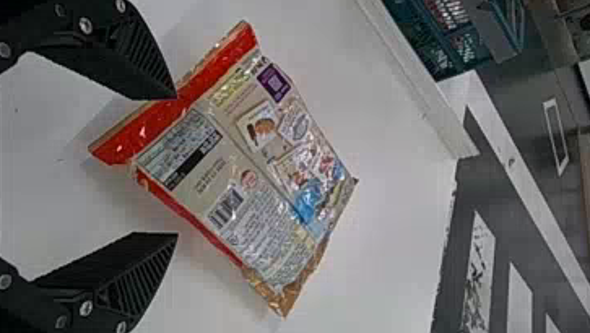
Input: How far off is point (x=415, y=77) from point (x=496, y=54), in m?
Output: roughly 0.128 m
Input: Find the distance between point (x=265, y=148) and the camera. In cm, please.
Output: 30.9 cm.
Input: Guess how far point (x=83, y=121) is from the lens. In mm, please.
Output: It's roughly 256 mm from the lens.
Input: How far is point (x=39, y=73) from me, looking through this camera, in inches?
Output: Around 9.6 in.
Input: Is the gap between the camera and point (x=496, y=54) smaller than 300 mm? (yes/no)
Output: No
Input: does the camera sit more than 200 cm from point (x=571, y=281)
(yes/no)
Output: Yes
